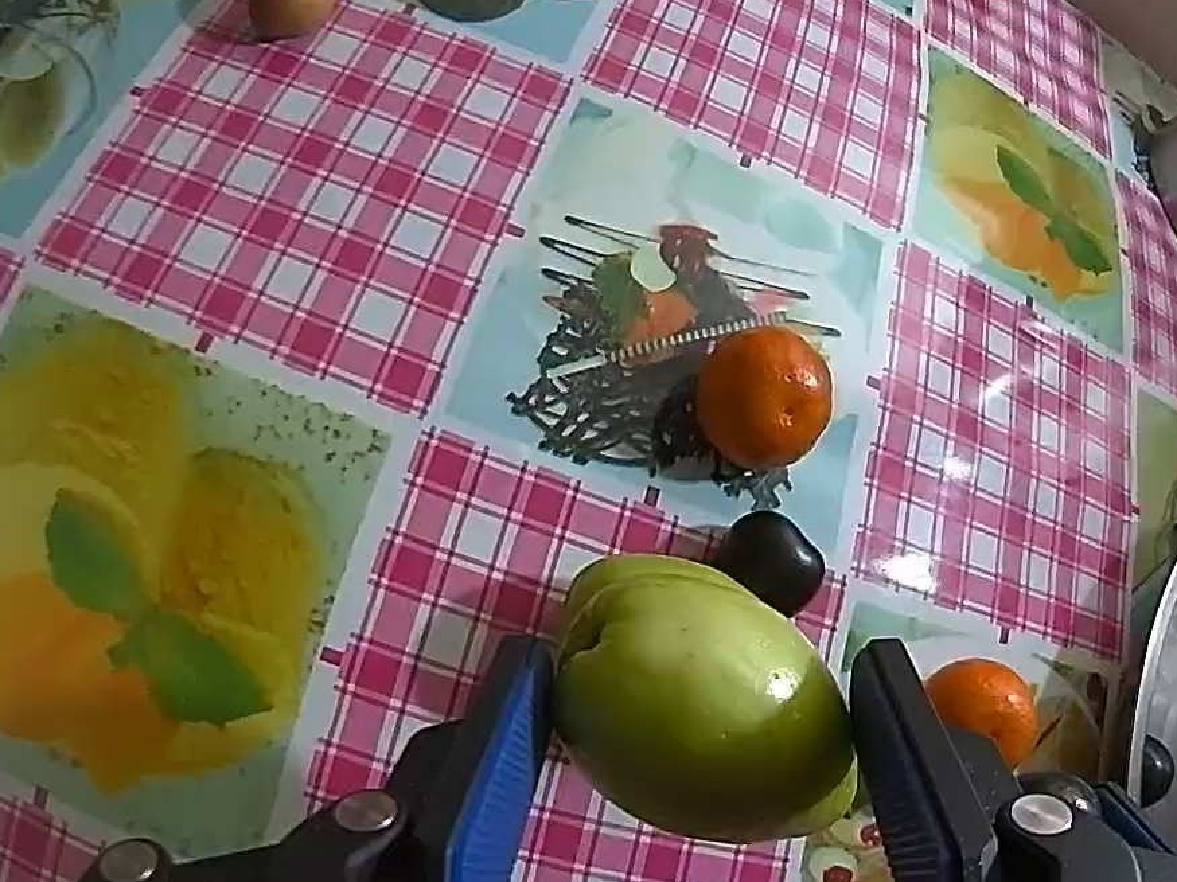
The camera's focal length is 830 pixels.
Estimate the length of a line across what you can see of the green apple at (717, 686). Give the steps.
Real size ≈ 4.0 cm
Opposite edges: (552, 715), (826, 667)
Apparent size = √((826 − 552)² + (715 − 667)²) = 278 px
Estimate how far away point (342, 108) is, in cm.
21.6
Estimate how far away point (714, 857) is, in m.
0.19
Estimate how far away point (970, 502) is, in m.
0.26
